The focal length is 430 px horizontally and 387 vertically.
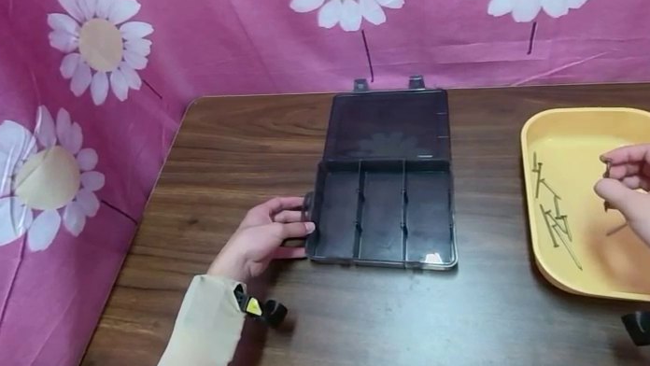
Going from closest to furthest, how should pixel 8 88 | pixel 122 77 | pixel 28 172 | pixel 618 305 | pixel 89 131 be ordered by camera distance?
pixel 8 88, pixel 28 172, pixel 618 305, pixel 89 131, pixel 122 77

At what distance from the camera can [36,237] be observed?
479 millimetres

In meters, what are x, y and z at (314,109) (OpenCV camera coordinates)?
(-0.018, -0.139, 0.723)

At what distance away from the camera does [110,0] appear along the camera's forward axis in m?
0.560

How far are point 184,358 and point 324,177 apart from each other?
0.300 metres

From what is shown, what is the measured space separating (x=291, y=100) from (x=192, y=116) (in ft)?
0.618

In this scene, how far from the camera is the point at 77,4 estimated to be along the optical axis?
0.517 m

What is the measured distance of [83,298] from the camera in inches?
22.59

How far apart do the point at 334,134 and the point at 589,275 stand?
1.242 feet

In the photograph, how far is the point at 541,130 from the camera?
0.540 metres

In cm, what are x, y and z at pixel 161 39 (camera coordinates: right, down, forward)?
(-25.6, -24.9, 64.3)

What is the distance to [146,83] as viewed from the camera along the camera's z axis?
671 millimetres

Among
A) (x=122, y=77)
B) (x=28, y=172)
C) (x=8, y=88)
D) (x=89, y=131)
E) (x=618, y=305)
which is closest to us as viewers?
(x=8, y=88)

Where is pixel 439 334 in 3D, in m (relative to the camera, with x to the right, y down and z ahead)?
(0.129, 0.185, 0.518)

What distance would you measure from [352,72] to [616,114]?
1.183 ft

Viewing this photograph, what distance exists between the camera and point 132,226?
26.04 inches

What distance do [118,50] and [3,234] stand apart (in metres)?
0.308

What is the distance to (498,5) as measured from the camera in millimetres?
534

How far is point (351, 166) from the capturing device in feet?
2.071

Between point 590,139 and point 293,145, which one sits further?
point 293,145

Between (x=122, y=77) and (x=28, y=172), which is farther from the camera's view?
(x=122, y=77)

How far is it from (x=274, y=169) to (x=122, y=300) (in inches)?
11.43

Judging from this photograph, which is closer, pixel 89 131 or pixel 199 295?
pixel 199 295
